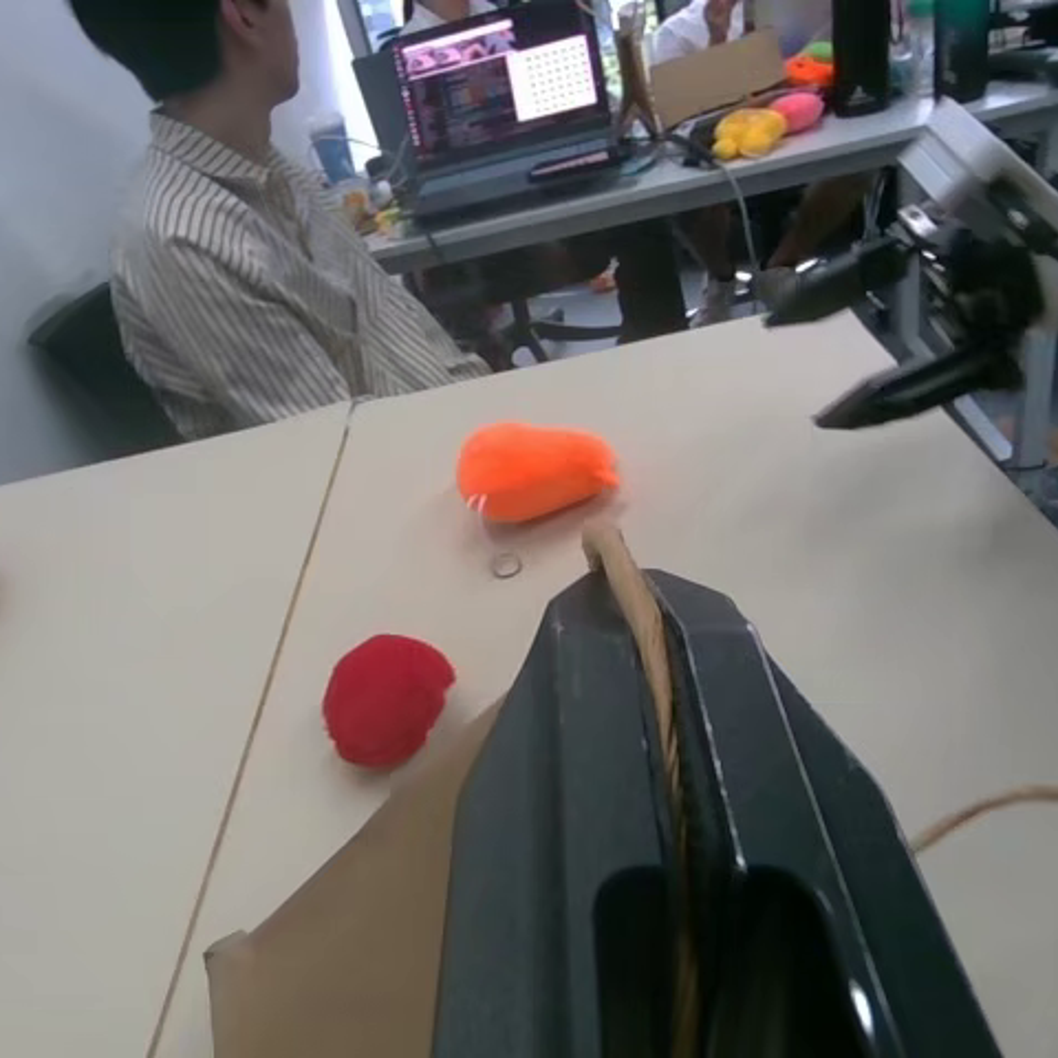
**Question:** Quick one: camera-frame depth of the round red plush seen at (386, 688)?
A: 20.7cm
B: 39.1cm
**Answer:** B

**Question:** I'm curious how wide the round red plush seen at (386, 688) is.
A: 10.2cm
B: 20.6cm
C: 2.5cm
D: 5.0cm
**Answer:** D

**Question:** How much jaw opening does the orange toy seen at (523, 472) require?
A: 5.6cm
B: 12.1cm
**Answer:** A

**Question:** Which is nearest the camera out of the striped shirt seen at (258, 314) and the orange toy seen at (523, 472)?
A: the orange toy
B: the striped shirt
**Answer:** A

